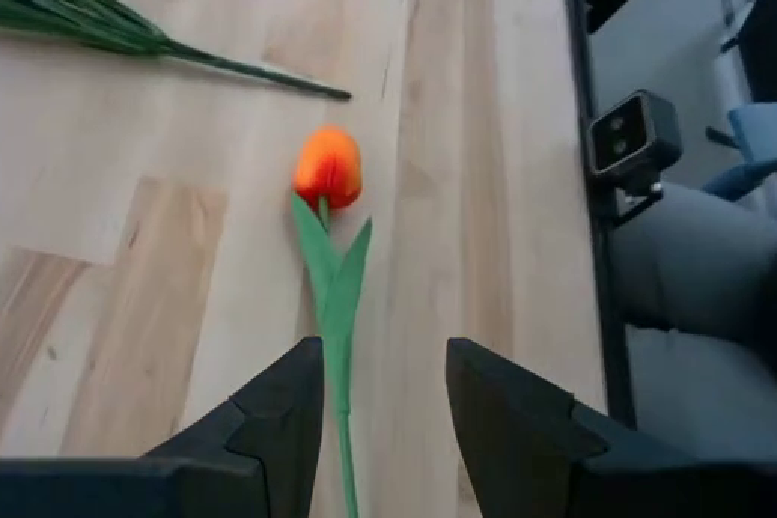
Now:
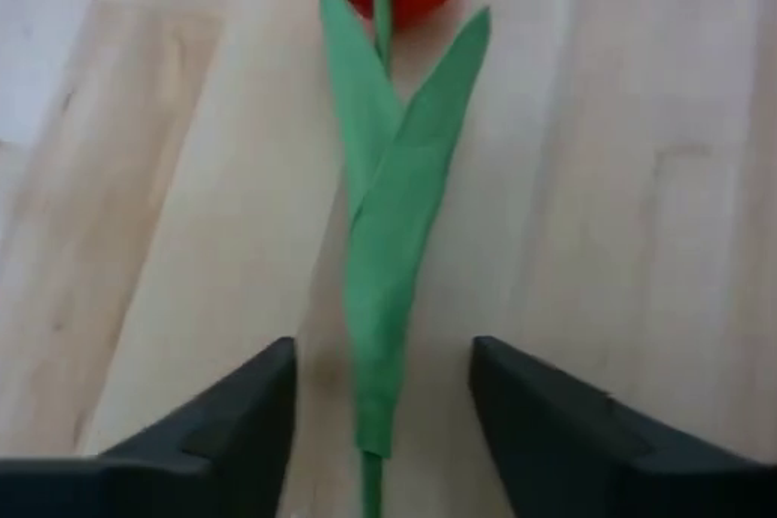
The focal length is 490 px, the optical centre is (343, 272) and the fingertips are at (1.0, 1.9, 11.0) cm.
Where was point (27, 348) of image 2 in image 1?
[129, 388]
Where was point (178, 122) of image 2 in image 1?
[208, 256]
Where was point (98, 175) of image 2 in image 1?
[161, 284]
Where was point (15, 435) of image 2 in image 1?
[129, 440]
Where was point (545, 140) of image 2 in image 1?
[390, 256]
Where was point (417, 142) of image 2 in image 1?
[347, 274]
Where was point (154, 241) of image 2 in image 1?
[203, 322]
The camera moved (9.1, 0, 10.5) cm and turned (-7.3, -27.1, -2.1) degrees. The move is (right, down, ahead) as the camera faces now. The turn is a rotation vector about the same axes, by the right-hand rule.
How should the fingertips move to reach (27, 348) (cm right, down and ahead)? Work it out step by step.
Same point in image 1: (129, 388)
Lens distortion: small
Without the rotation = (129, 388) rotated by (7.3, 27.1, 2.1) degrees = (372, 313)
Disparity in x = 372 - 27 = 345 px
Pixels from centre = 372 - 343 = 29 px
Depth = (focal length × move right - pixels from centre × move ahead) / disparity = (490 × 9.1 - 29 × 10.5) / 345 = (4459 - 304.5) / 345 = 4154.5 / 345 = 12.0 cm
Right of the camera = (x - centre x) × depth / focal length = (27 - 343) × 12.0 / 490 = -7.7 cm
Down from the camera = (y - centre y) × depth / focal length = (348 - 272) × 12.0 / 490 = 1.9 cm
Offset = (right, down, depth) - fingertips = (-7.7, 1.9, 12.0) - (1.0, 1.9, 11.0) = (-8.7, 0.0, 1.0) cm
Between the fingers? no
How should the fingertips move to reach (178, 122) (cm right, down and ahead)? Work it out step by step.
Same point in image 1: (208, 256)
Lens distortion: small
Without the rotation = (208, 256) rotated by (7.3, 27.1, 2.1) degrees = (446, 192)
Disparity in x = 446 - 178 = 268 px
Pixels from centre = 446 - 343 = 103 px
Depth = (focal length × move right - pixels from centre × move ahead) / disparity = (490 × 9.1 - 103 × 10.5) / 268 = (4459 - 1081.5) / 268 = 3377.5 / 268 = 12.6 cm
Right of the camera = (x - centre x) × depth / focal length = (178 - 343) × 12.6 / 490 = -4.2 cm
Down from the camera = (y - centre y) × depth / focal length = (122 - 272) × 12.6 / 490 = -3.9 cm
Offset = (right, down, depth) - fingertips = (-4.2, -3.9, 12.6) - (1.0, 1.9, 11.0) = (-5.2, -5.8, 1.6) cm
Between the fingers? no
